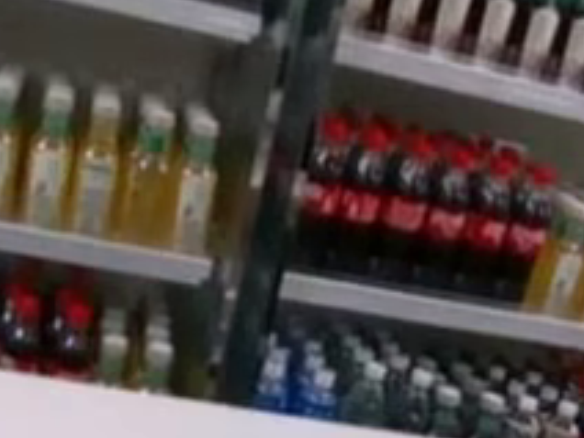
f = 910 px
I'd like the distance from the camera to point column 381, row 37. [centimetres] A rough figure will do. 137 centimetres
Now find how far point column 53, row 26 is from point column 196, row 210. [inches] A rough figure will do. 17 inches
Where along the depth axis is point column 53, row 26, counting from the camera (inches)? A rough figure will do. 59 inches
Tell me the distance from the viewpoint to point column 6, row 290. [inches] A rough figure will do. 52 inches
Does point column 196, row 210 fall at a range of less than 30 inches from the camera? no
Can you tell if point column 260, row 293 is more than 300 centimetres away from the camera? no
